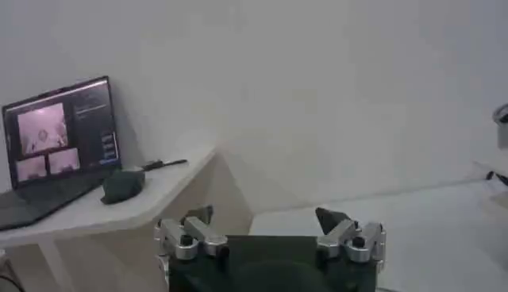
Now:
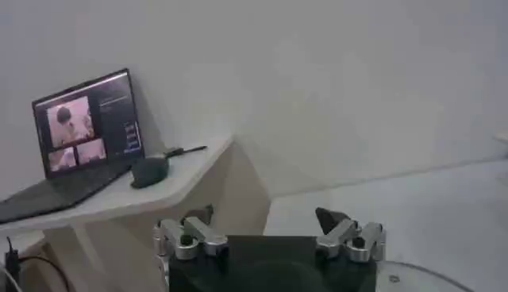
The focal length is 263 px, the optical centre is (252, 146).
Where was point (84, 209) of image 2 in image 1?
[50, 226]
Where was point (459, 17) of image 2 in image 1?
[437, 42]
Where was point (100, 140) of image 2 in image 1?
[74, 150]
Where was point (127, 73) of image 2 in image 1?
[107, 81]
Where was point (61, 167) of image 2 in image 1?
[30, 176]
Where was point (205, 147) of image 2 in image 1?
[185, 161]
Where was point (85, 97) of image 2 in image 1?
[60, 104]
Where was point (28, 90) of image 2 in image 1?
out of view
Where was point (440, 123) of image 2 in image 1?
[419, 142]
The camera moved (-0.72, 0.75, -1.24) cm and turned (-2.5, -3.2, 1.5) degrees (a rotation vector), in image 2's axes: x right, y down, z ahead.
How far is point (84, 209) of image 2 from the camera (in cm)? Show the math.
In image 1: (50, 226)
Lens distortion: small
Corrected for the turn = (50, 226) rotated by (2.5, 3.2, -1.5) degrees = (77, 216)
Shift in x = 77 - 84 = -7 px, too small to triangulate
Depth ≈ 43.5 cm
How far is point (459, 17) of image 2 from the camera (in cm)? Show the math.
In image 1: (437, 42)
Lens distortion: small
Corrected for the turn = (437, 42) rotated by (2.5, 3.2, -1.5) degrees = (461, 18)
Shift in x = 461 - 459 = 2 px, too small to triangulate
Depth ≈ 52.7 cm
